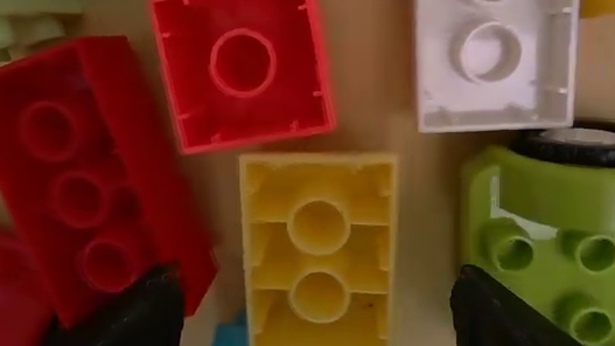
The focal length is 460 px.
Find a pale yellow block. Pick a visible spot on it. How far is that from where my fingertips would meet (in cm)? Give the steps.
Where the fingertips would meet: at (315, 290), depth ≈ 9.5 cm
Pale yellow block: at (318, 210), depth ≈ 9.7 cm
Ahead = object depth − fingertip depth = 9.7 − 9.5 = 0.2 cm
Right of the fingertips ≈ 0.0 cm
Down from the fingertips ≈ -1.6 cm
Total distance = √(ahead² + right² + down²) = √(0.2² + 0.0² + (-1.6)²) = 1.6 cm
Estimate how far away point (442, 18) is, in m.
0.094
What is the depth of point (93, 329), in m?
0.065
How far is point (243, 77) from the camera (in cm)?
9.4
